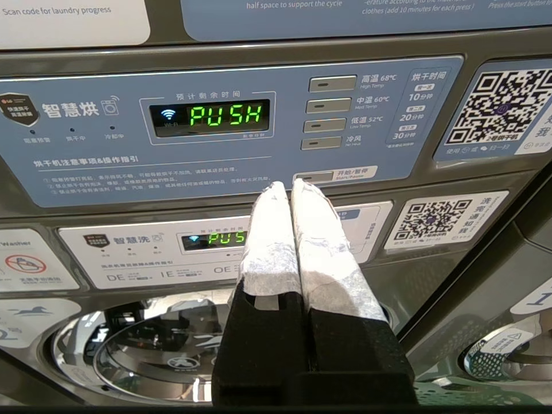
Of the spot at (19,324) and the spot at (149,165), the more remote from the camera is the spot at (19,324).
The spot at (190,337) appears at a camera distance of 556 mm.
The photo places the spot at (464,148) at a depth of 292 mm.
Seen from the camera, the spot at (110,273) lies at a depth of 351 mm.
